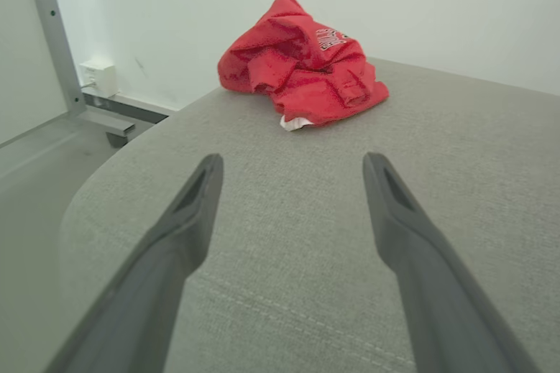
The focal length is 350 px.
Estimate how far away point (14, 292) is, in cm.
57.4
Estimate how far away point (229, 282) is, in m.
0.250
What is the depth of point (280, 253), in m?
0.259
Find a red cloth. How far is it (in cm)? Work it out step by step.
Location: (294, 61)
Edges: (244, 33), (360, 111)
Apparent size = sqrt((360 - 244)^2 + (111 - 33)^2) = 140 px
Physical size: about 15.2 cm
Distance = focal length * physical size / apparent size = 350 * 15.2 / 140 = 38.0 cm
